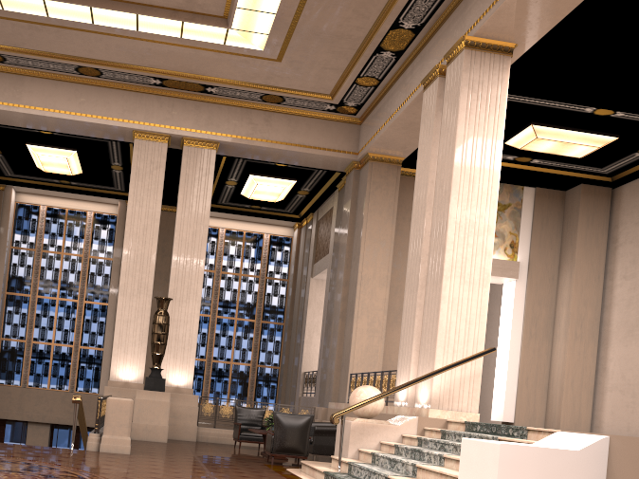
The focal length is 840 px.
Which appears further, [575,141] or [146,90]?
[146,90]

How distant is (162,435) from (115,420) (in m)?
3.78

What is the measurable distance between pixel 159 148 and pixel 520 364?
918 centimetres

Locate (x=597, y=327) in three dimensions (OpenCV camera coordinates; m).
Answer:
(6.03, 1.93, 18.56)

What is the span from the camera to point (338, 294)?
18.5m

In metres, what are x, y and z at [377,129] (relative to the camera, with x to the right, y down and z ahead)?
(1.13, -2.13, 17.24)

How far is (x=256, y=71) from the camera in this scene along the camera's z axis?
1692 cm

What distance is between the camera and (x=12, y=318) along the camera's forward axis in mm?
23680

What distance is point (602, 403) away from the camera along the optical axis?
709 inches

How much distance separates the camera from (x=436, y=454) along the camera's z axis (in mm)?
9123

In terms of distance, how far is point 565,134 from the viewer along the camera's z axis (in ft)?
53.4

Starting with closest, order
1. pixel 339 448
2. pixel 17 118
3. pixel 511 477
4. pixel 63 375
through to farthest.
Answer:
1. pixel 511 477
2. pixel 339 448
3. pixel 17 118
4. pixel 63 375

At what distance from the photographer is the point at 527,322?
19.0 m

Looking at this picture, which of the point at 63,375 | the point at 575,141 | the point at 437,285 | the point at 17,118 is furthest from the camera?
the point at 63,375

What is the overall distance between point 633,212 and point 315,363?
884 cm

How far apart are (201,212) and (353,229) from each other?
3303mm

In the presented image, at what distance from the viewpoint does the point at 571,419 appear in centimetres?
1807

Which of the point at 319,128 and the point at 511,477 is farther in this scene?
the point at 319,128

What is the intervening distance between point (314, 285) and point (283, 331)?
2808mm

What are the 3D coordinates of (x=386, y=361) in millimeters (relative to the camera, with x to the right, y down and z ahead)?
(1464, 2648, 18172)

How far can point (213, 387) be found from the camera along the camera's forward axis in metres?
24.5

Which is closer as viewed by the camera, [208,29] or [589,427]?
[208,29]

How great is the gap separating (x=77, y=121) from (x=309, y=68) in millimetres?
4982
